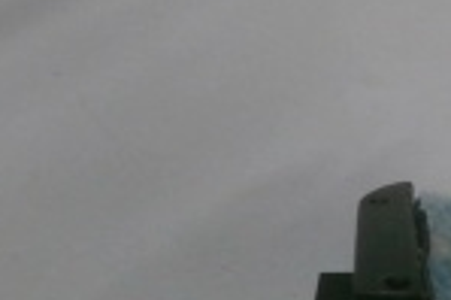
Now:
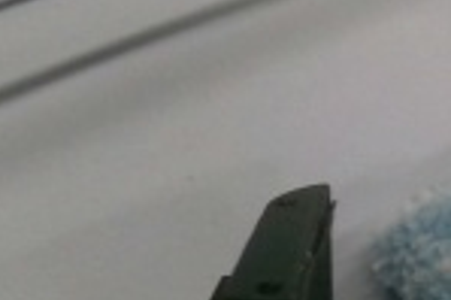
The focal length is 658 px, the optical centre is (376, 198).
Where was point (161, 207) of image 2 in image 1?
[31, 103]
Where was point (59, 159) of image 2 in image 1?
out of view
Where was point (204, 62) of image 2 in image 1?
out of view
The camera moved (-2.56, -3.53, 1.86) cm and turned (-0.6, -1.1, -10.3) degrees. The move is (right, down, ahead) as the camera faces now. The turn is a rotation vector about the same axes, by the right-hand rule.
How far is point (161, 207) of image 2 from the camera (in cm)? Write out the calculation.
Same point in image 1: (31, 103)
Lens distortion: small
Corrected for the turn = (31, 103) rotated by (0.6, 1.1, 10.3) degrees = (69, 38)
Disparity in y = 38 − 207 = -169 px
Pixels from centre = 38 − 198 = -160 px
Depth = (focal length × move down − pixels from centre × move ahead) ÷ disparity = (658 × (-3.53) − (-160) × 1.86) ÷ (-169) = (-2322.74 − (-297.6)) ÷ (-169) = -2025.14 ÷ (-169) = 12.0 cm
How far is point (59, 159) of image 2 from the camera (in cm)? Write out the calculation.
Same point in image 1: out of view, so can't triangulate
Depth ≈ 11.9 cm
